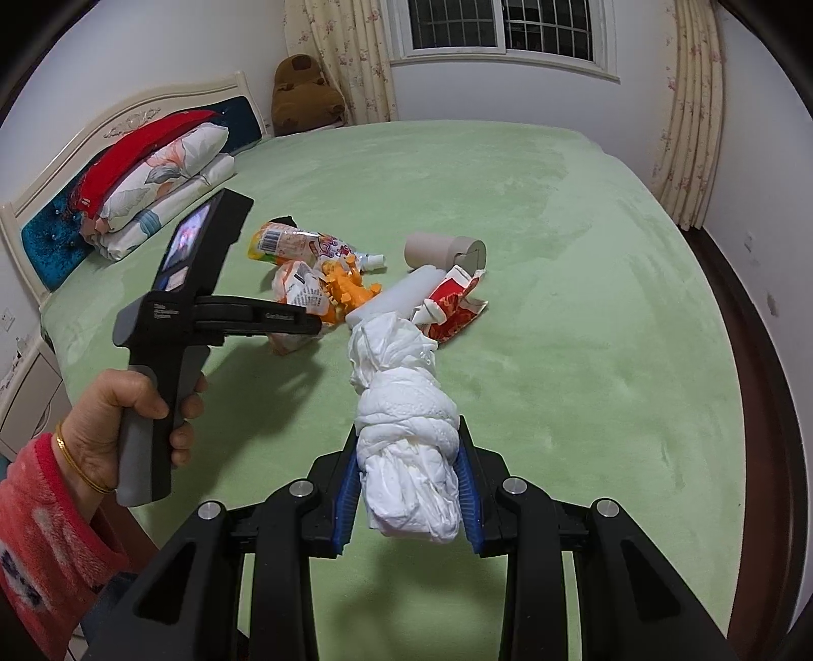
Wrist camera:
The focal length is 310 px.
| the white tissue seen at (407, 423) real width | 0.035 m |
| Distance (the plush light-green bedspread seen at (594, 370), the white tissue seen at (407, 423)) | 0.197 m |
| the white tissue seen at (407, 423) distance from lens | 0.095 m |
